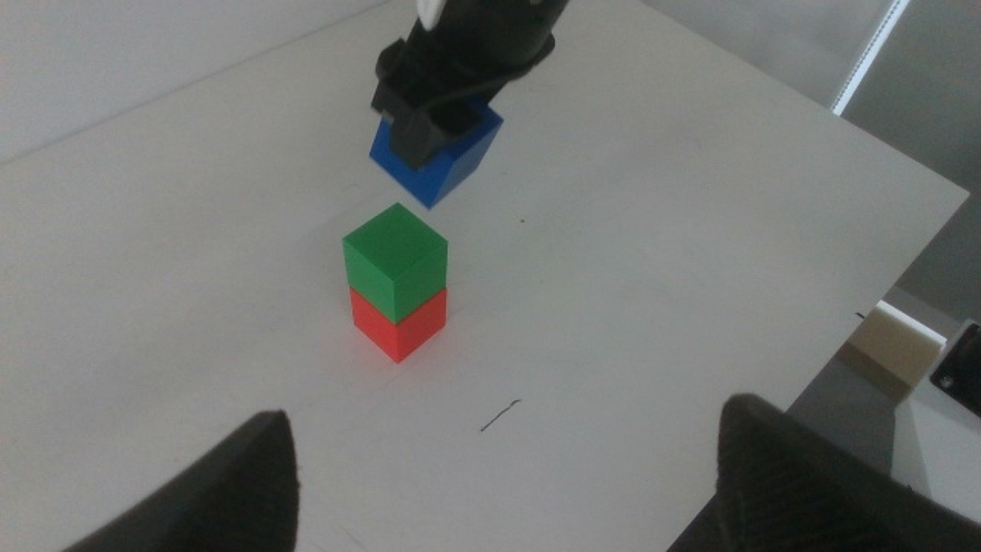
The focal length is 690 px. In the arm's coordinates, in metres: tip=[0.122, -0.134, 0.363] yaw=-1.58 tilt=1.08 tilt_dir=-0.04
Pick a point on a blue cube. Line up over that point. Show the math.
Blue cube: at (433, 183)
Going straight down, the gripper lands: below the image
Offset right in the image ≈ -0.026 m
Offset up in the image ≈ 0.232 m
Image right, in the arm's axes = (cos(yaw), sin(yaw)) = (cos(-1.58), sin(-1.58)) = (-0.009, -1.000)
Image up, in the arm's axes = (-sin(yaw), cos(yaw)) = (1.000, -0.009)
Move = offset right × image right + offset up × image up = -0.026 × (-0.009, -1.000) + 0.232 × (1.000, -0.009) = (0.232, 0.024) m
Target = tip + move = (0.122, -0.134) + (0.232, 0.024) = (0.354, -0.110) m
Length of the move = √(0.232² + 0.024²) = 0.233 m
Lined up to begin with (within 0.02 m)? 0.233 ≥ 0.02, so no
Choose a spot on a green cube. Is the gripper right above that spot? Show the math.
Green cube: at (396, 256)
Going straight down, the gripper lands: below the image
Offset right in the image ≈ -0.053 m
Offset up in the image ≈ 0.250 m
Image right, in the arm's axes = (cos(yaw), sin(yaw)) = (cos(-1.58), sin(-1.58)) = (-0.009, -1.000)
Image up, in the arm's axes = (-sin(yaw), cos(yaw)) = (1.000, -0.009)
Move = offset right × image right + offset up × image up = -0.053 × (-0.009, -1.000) + 0.250 × (1.000, -0.009) = (0.250, 0.051) m
Target = tip + move = (0.122, -0.134) + (0.250, 0.051) = (0.372, -0.083) m
Length of the move = √(0.250² + 0.051²) = 0.255 m
Lined up (within 0.02 m)? 0.255 ≥ 0.02, so no
